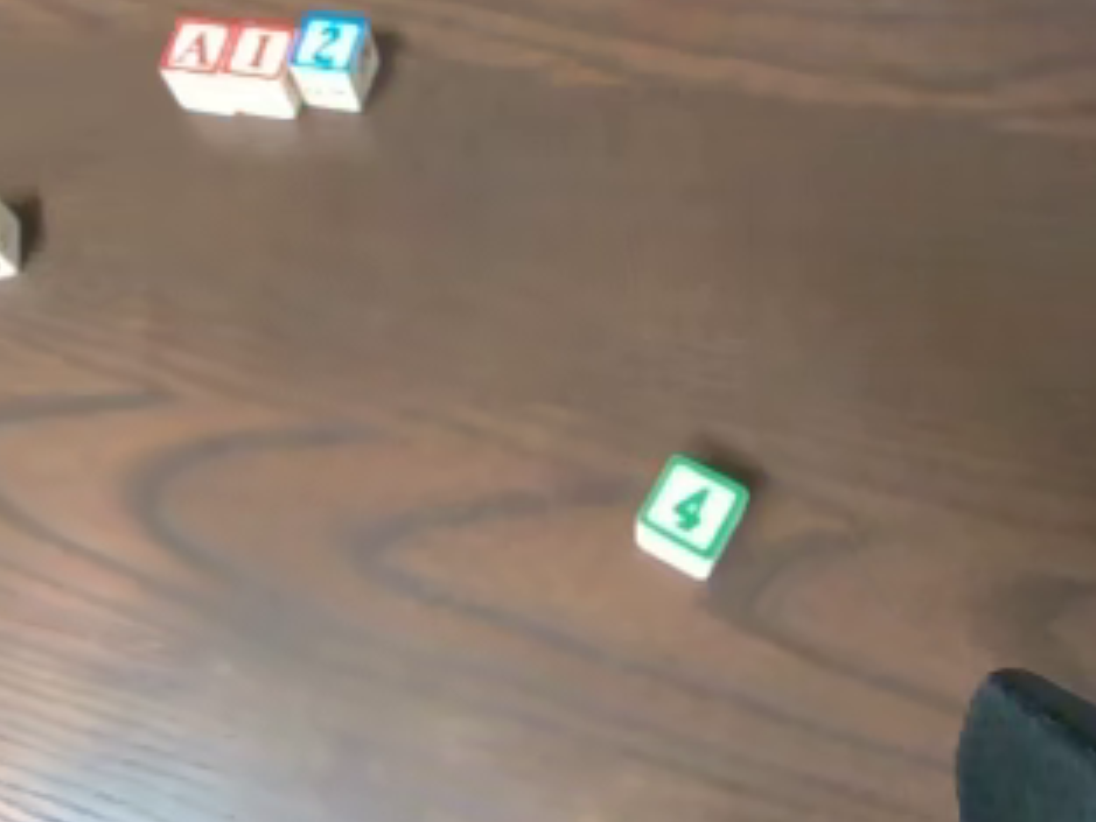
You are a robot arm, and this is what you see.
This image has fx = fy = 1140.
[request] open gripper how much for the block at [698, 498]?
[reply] 30mm
